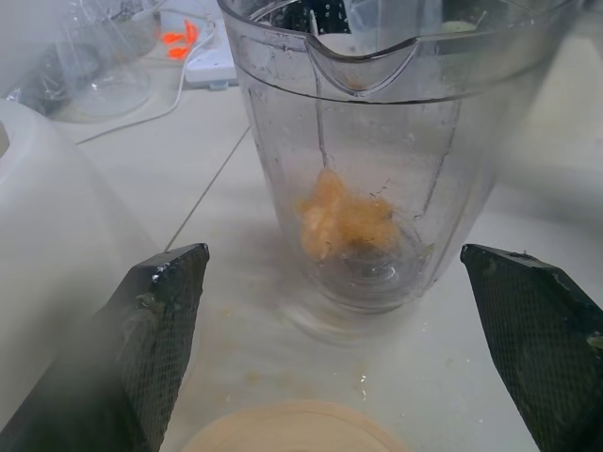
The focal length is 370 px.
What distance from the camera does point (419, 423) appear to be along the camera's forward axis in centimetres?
18.3

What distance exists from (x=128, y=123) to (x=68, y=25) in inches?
4.90

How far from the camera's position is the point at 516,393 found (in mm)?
75

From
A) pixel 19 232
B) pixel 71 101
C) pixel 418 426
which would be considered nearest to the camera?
pixel 19 232

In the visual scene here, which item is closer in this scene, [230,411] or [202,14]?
[230,411]

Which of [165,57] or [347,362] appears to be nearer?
[347,362]

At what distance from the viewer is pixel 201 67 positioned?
468mm

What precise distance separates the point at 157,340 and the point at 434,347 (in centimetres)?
18.5

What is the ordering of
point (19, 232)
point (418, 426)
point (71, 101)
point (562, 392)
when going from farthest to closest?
point (71, 101)
point (418, 426)
point (19, 232)
point (562, 392)

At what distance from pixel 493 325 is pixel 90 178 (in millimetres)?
160

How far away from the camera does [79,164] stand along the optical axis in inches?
6.05

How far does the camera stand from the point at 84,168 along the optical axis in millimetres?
157

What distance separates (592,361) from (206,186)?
31.5 cm

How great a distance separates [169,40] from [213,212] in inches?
16.15

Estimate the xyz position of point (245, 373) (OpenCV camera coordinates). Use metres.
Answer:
(-0.031, 0.083, 0.211)

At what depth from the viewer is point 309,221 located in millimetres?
210

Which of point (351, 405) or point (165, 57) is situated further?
point (165, 57)

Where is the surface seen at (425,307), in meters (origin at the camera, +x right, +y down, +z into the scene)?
(0.077, 0.049, 0.229)

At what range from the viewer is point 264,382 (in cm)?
20.6

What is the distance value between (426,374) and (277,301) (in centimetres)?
9.9

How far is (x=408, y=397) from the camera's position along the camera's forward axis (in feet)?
0.631

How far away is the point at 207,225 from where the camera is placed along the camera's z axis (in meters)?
0.301

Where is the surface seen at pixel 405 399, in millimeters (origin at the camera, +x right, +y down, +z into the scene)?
(55, 89, 192)
